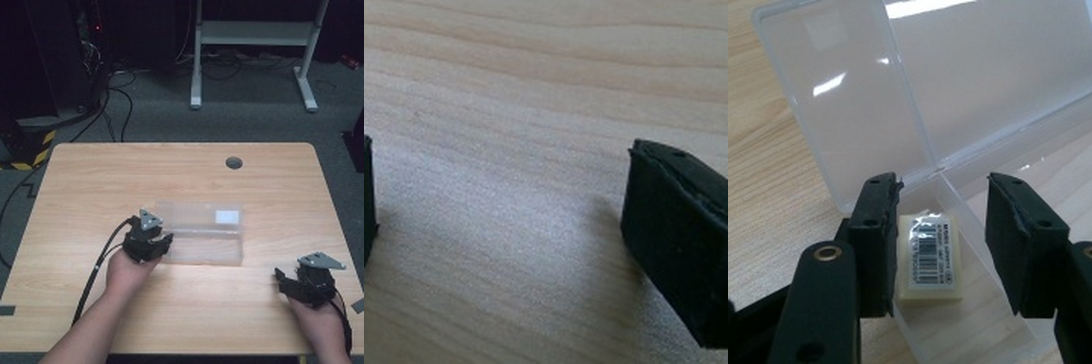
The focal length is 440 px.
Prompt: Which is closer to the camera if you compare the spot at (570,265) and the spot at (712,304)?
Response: The spot at (712,304)

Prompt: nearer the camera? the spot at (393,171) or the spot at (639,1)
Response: The spot at (393,171)

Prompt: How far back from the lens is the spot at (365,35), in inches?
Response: ~4.9 in

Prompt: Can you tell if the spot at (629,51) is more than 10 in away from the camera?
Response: No

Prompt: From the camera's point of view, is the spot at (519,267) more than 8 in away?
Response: No

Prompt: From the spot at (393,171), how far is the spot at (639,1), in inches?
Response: ~3.9 in

